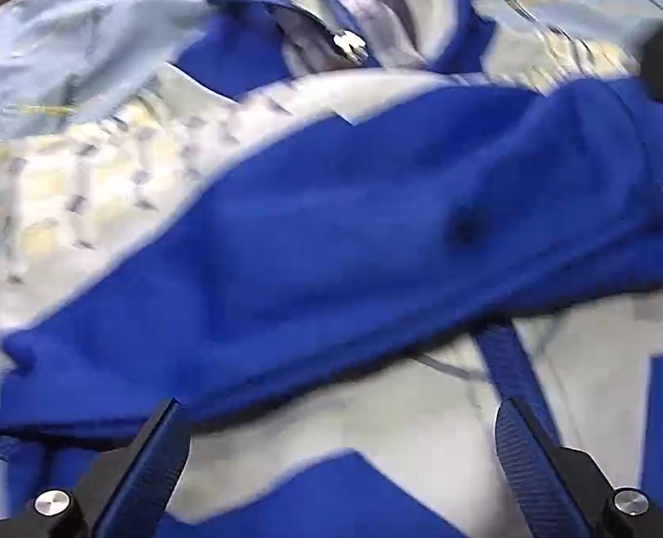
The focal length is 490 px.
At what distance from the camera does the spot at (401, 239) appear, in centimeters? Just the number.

14.5

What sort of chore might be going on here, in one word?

Folding

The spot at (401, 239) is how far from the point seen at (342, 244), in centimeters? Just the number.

1.8

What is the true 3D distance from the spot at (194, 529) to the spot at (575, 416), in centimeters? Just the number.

11.4

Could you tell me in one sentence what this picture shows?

A two-fingered gripper is held over a spread of blue and white fabric, with a patterned cloth and some light blue material behind it.

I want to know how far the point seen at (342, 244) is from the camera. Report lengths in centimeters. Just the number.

14.7

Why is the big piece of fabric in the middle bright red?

It's blue, not red.

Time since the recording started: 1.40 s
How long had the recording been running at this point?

1.40 s

